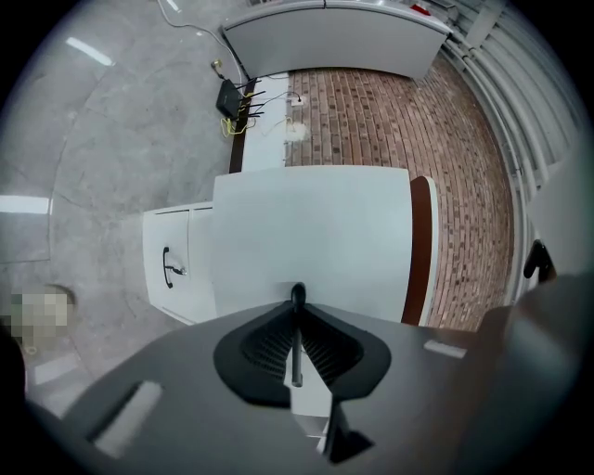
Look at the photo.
Give the depth of the surface at [200, 169] relative to the camera. Use cm. Number only.
=> 57.5
Between the surface at [220, 190] and the surface at [291, 247], how far is it? Use cm. Number only.
=> 8.8
At what distance from the camera does the surface at [220, 190] appear? Use cm. Number only.
=> 12.2
Q: distance between the surface at [290, 176] and the surface at [272, 208]? Use cm. Number only.
=> 3.0
Which is closer to where the photo was taken from, the surface at [351, 302] or the surface at [210, 313]?
=> surface at [351, 302]
